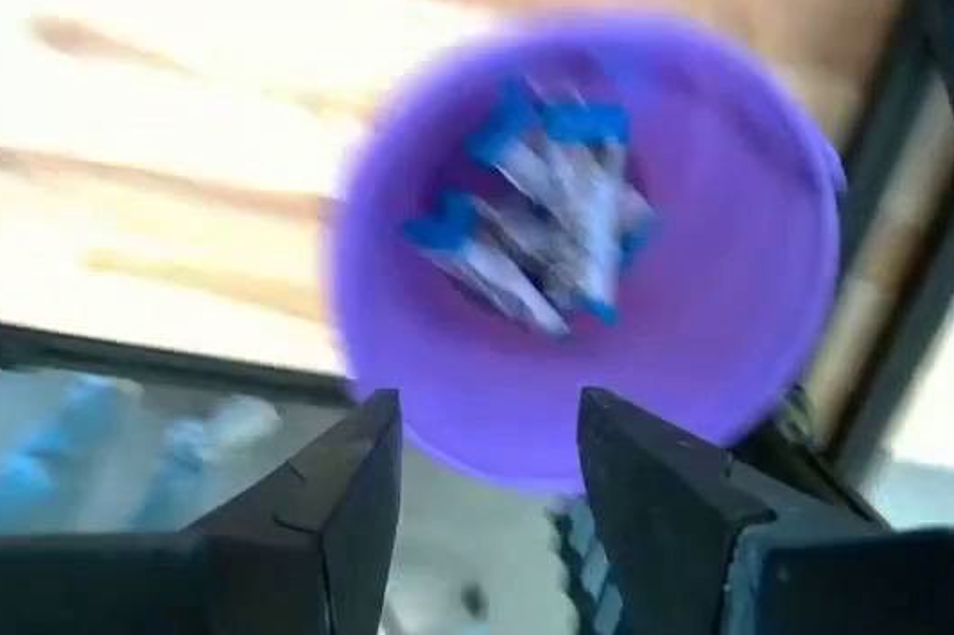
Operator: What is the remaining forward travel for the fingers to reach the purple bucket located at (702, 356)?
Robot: 10.1 centimetres
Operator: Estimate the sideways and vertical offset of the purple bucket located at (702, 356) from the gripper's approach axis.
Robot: 8.5 centimetres right / 3.5 centimetres down
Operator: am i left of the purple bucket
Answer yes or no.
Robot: Yes
